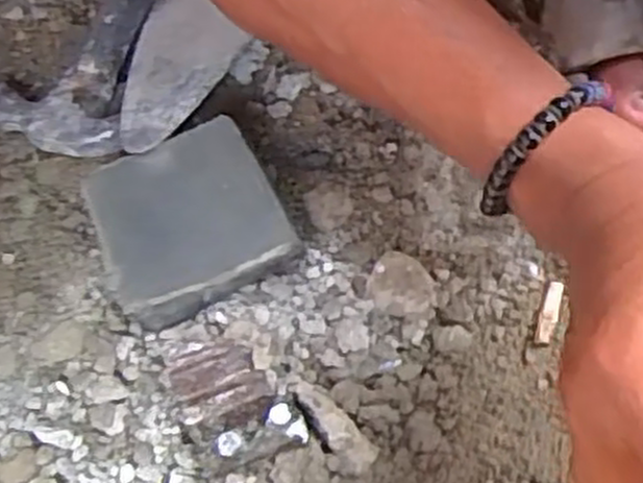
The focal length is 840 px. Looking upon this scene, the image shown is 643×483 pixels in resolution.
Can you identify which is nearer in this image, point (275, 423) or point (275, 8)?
point (275, 8)

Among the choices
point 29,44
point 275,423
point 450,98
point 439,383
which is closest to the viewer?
point 450,98

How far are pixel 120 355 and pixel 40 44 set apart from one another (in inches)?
7.21

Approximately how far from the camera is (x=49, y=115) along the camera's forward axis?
425 mm

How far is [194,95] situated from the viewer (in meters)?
0.407

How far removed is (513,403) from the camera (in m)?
0.424

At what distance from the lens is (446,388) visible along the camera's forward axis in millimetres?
414

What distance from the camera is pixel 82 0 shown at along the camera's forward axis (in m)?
0.477

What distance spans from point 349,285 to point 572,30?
16.0 centimetres

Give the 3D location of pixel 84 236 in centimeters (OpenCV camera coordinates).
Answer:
(-12.3, -0.3, 42.7)

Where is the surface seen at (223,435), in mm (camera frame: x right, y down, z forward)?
(-44, 85, 380)

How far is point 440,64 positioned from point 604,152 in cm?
6.7

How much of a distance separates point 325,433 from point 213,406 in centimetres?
5.3

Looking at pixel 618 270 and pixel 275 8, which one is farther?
pixel 275 8

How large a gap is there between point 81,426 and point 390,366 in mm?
151

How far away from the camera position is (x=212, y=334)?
1.351 ft

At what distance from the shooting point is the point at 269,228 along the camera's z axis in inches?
15.18

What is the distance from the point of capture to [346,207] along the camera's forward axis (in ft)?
1.383

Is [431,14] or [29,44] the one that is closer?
[431,14]

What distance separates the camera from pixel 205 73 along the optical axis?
16.35 inches

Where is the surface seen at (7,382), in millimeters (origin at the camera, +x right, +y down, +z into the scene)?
(-159, 70, 422)

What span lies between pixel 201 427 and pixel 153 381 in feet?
0.126

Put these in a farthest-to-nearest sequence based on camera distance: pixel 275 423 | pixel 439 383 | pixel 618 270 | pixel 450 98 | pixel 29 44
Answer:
pixel 29 44, pixel 439 383, pixel 275 423, pixel 450 98, pixel 618 270
